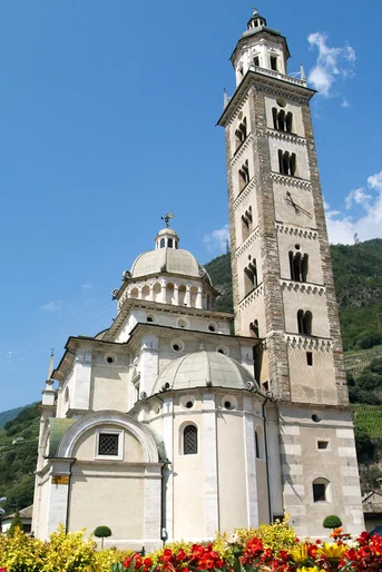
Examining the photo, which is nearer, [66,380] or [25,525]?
[66,380]

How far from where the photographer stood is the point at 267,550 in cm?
974

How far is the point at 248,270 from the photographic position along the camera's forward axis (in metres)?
37.4

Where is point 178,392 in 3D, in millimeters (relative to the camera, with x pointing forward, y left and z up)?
(26967, 593, -5158)

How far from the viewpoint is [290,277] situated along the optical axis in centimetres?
3452

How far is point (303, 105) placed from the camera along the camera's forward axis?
135 ft

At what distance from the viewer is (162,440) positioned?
88.0 ft

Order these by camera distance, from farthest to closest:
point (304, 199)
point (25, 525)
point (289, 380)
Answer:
point (25, 525) > point (304, 199) > point (289, 380)

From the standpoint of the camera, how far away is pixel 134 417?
27.5 m

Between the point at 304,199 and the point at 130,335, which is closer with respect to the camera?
the point at 130,335

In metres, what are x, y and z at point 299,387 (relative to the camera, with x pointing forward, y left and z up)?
(31.42, -6.13, -5.78)

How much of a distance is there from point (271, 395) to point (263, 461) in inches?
168

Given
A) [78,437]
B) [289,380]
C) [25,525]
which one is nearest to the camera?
[78,437]

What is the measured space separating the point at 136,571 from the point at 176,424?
18236 mm

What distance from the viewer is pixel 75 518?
78.8ft

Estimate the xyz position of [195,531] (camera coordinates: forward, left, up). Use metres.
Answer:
(24.49, -0.20, -10.91)

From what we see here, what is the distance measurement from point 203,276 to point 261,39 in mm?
18702

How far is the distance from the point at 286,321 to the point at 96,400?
1194cm

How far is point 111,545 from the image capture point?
2397cm

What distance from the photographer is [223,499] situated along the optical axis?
81.5 feet

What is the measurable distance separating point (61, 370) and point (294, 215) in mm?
18004

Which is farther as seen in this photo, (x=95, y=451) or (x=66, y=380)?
(x=66, y=380)

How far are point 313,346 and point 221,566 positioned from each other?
82.7ft
